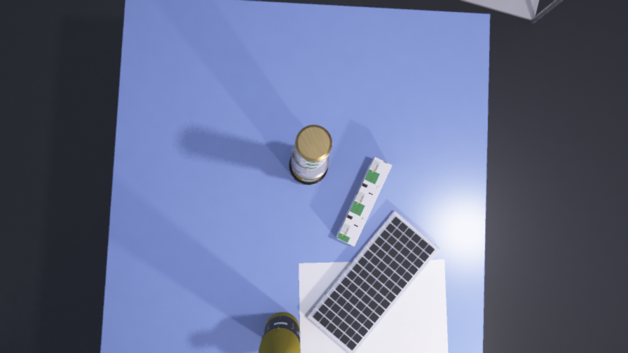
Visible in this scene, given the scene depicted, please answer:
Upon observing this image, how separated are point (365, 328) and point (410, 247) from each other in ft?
0.66

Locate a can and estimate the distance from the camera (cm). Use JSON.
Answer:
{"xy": [312, 146], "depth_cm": 72.0}

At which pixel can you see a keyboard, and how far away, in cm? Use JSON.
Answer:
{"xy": [373, 283], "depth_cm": 110.6}

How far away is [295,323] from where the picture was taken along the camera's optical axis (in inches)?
41.33

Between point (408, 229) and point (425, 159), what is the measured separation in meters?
0.16

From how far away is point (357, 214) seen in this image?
1.09 m

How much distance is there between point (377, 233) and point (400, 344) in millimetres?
249

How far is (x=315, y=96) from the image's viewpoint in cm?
114.3

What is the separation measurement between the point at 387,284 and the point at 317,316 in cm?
16.6

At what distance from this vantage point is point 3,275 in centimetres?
171.2

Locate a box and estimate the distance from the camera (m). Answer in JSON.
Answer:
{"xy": [364, 201], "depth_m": 1.095}

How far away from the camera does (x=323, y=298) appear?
1101 millimetres

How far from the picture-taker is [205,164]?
44.32 inches

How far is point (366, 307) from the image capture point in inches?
43.39

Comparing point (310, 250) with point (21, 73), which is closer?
point (310, 250)

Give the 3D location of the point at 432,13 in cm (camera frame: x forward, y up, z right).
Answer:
(116.4, 37.2, 27.0)

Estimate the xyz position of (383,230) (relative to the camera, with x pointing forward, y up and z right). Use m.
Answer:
(1.114, -0.117, 0.153)

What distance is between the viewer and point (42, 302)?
1.71 metres

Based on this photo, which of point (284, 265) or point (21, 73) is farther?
point (21, 73)
